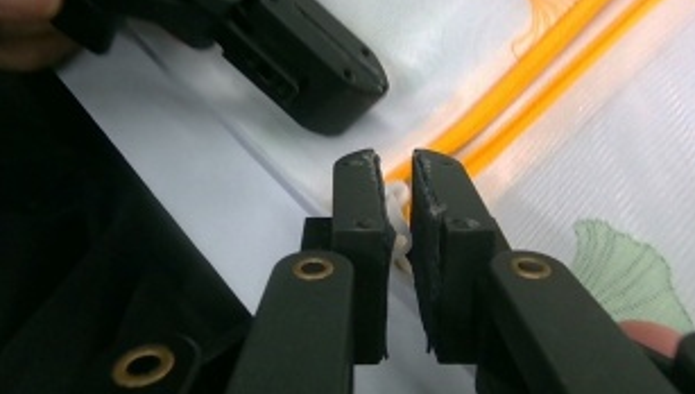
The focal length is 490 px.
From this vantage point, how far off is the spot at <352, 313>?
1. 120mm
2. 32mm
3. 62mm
3
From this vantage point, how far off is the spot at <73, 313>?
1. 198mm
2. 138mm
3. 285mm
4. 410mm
1
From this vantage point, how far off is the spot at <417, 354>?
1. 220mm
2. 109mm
2
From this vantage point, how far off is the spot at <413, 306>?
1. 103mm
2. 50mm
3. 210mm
1
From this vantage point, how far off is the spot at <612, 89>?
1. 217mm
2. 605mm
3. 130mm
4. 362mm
3
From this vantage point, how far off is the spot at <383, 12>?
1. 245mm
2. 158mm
2
